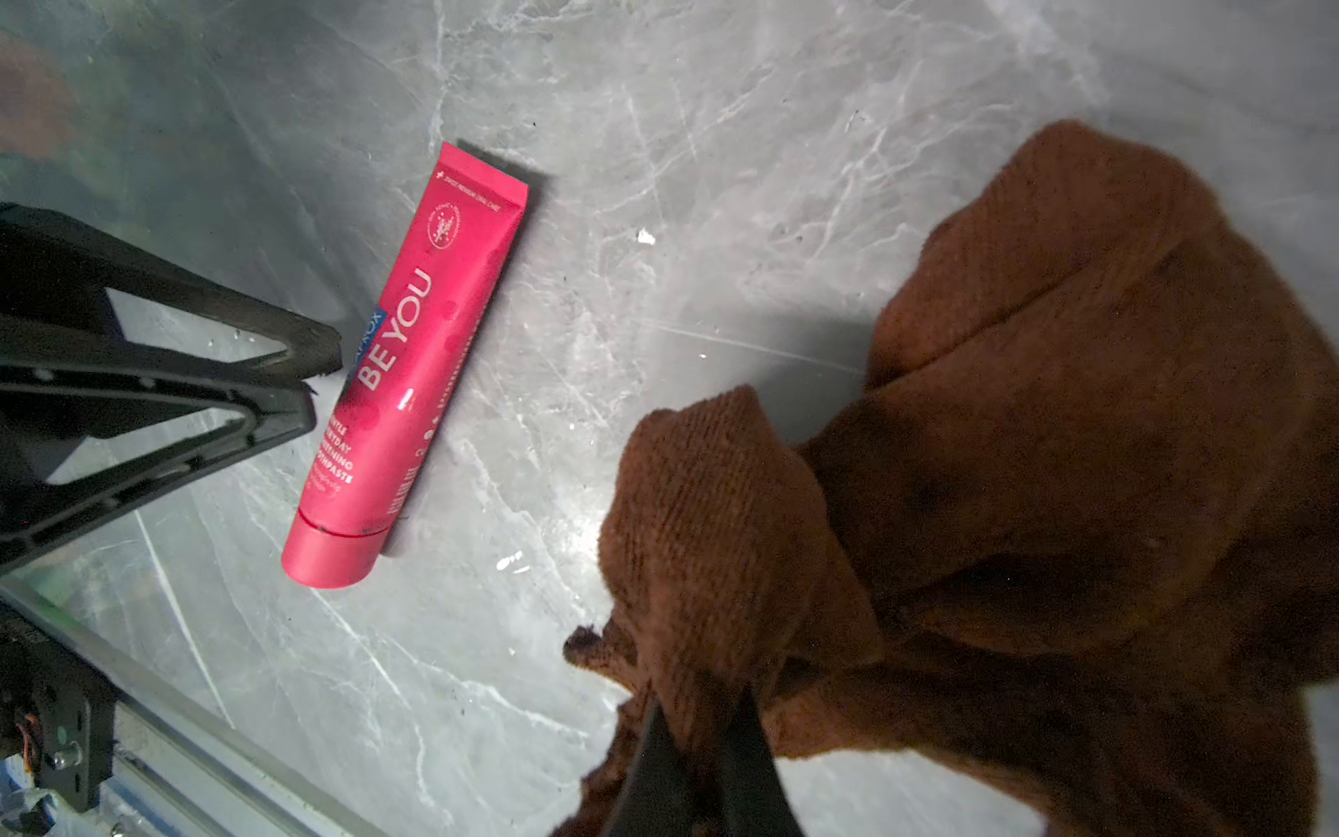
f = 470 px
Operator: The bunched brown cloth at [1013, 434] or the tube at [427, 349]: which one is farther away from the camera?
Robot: the tube
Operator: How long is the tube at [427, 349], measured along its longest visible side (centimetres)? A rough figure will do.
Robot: ~15 centimetres
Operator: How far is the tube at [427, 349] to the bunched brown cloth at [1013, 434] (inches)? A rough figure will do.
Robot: ~6 inches
